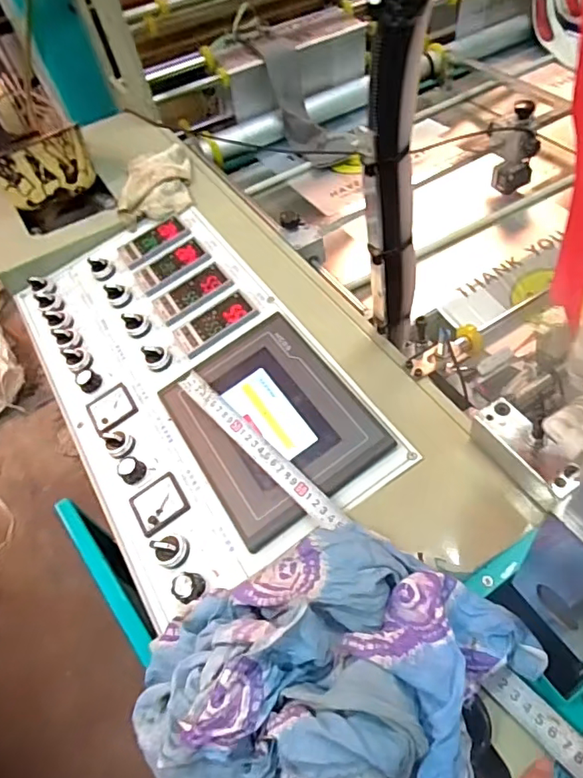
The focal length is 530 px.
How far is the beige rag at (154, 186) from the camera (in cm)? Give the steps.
Edges: (175, 142), (174, 217)
Real size ~ 10.7 cm
Apparent size = sqrt((175 - 174)**2 + (217 - 142)**2) = 75 px
Depth = focal length * real size / apparent size = 530 * 10.7 / 75 = 75.6 cm
